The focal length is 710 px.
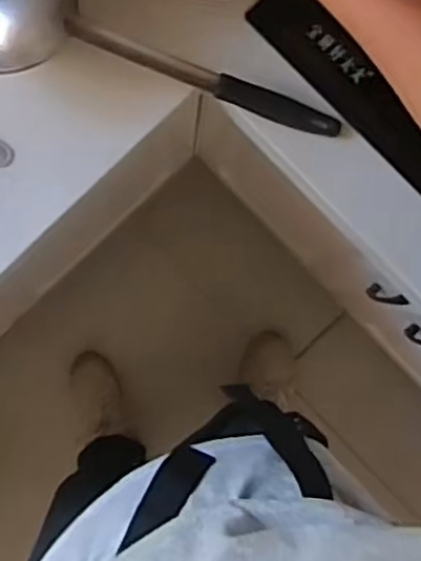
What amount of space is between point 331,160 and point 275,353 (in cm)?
44.7

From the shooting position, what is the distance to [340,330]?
1394 millimetres

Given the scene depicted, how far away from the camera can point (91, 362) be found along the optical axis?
1.344m

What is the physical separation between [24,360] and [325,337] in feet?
2.081

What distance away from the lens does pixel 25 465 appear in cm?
154.3

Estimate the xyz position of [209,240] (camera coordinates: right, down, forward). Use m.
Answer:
(-0.005, -0.084, 1.426)

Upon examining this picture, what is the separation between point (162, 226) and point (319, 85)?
0.813 meters

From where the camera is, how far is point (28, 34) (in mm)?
559

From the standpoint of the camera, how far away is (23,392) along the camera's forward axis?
4.961ft

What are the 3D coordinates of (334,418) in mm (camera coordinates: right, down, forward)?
(232, 260, 1411)

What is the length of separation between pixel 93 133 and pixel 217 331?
2.887ft

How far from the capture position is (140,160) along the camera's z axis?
115.0 centimetres

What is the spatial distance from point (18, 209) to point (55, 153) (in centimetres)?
6.0

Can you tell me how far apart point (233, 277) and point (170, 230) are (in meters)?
0.157

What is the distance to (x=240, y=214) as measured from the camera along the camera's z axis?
4.599ft

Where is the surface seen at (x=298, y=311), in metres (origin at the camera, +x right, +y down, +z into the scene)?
(0.168, 0.056, 1.416)

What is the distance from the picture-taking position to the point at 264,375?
1340mm

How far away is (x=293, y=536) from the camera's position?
1.356ft
